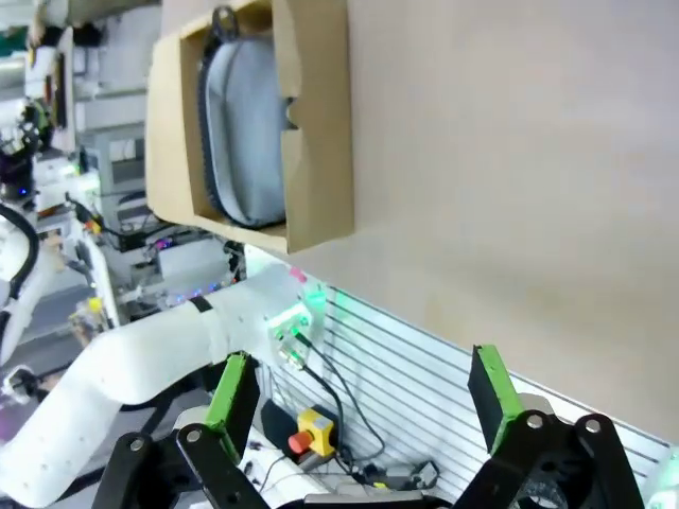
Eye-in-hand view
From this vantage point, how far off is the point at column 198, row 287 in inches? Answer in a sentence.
It's roughly 96.0 inches from the lens.

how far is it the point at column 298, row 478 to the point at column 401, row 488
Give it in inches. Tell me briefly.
approx 9.8 inches

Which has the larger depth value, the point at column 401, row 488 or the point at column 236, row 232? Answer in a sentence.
My answer is the point at column 401, row 488.

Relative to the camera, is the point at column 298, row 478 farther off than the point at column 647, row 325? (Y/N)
Y

